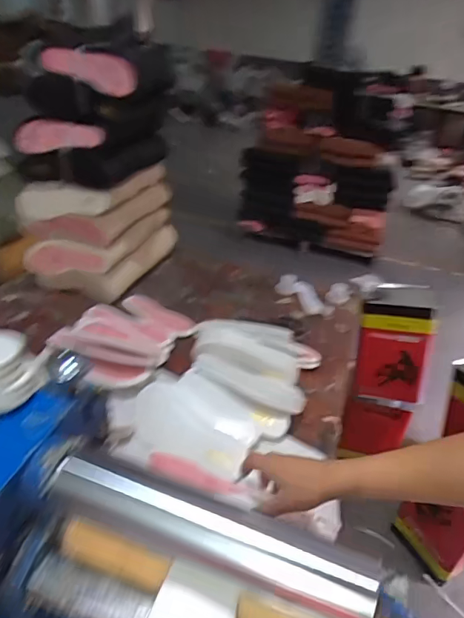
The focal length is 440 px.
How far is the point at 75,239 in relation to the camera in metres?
1.06

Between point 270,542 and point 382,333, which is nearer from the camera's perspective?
point 270,542

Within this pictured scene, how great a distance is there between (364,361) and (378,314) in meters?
0.18

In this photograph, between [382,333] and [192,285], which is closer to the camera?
[192,285]

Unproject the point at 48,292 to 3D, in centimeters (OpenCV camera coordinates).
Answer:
(-47.0, -4.3, 113.0)

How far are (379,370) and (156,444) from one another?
967 mm

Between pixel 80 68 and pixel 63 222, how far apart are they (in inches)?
13.11

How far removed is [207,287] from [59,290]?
383 millimetres

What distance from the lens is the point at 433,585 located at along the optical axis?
4.527 feet

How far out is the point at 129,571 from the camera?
1.186 feet

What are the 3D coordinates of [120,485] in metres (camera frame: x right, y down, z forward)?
(-0.088, 0.139, 0.346)

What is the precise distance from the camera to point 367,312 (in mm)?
1399

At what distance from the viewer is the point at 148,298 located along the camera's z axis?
3.723ft

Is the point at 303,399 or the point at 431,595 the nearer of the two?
the point at 303,399

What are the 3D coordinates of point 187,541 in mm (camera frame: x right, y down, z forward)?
(-33, 170, 322)

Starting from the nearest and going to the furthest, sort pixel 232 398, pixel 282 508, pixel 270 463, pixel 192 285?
pixel 282 508 → pixel 270 463 → pixel 232 398 → pixel 192 285

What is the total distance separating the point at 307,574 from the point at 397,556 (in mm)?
1381

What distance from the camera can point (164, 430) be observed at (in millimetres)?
769

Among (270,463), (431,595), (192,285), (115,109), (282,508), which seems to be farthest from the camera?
(431,595)

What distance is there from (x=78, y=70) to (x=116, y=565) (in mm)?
895

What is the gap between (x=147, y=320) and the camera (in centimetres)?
105.3

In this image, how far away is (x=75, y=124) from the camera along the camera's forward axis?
937 mm

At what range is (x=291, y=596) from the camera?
30.2 centimetres
